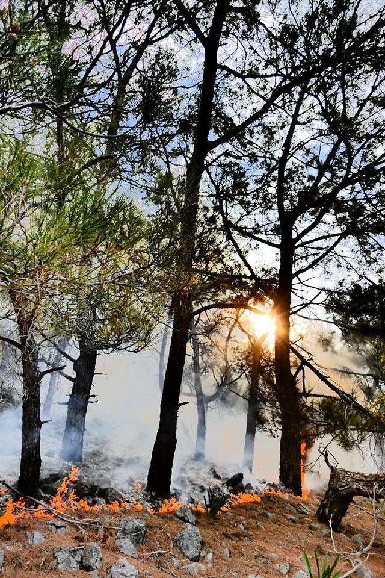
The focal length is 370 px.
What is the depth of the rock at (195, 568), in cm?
257.8
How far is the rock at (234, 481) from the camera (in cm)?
539.5
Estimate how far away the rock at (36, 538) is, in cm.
258.8
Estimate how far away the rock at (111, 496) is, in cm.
428.1
